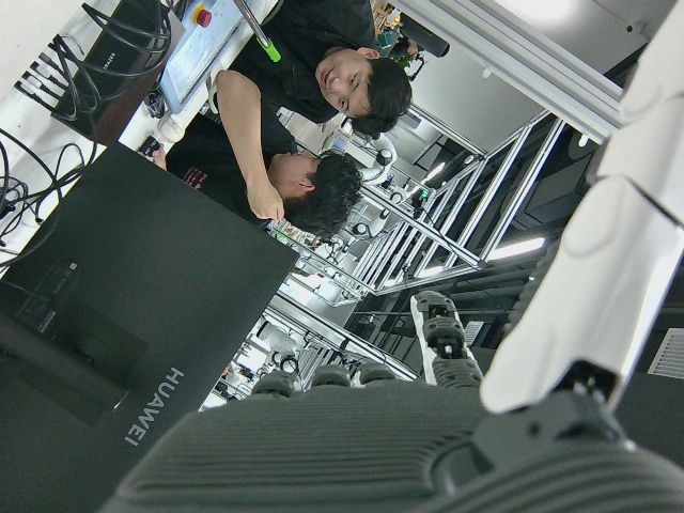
Seen from the camera, the point at [182, 127] lies at a depth of one thousand one hundred nine millimetres.
Depth-wise, of the point at [10, 464] and the point at [278, 182], the nearer is the point at [10, 464].
The point at [34, 32] is at a depth of four hundred eighty-eight millimetres.
The camera is separated from the point at [371, 29] by one thousand two hundred forty-three millimetres.
Taking the point at [368, 496] as the reference, the point at [182, 157] is farther away by one thousand two hundred seventy-two millimetres.
As the crow flies, the point at [182, 127] to the point at [34, 32] is six hundred twenty-seven millimetres.
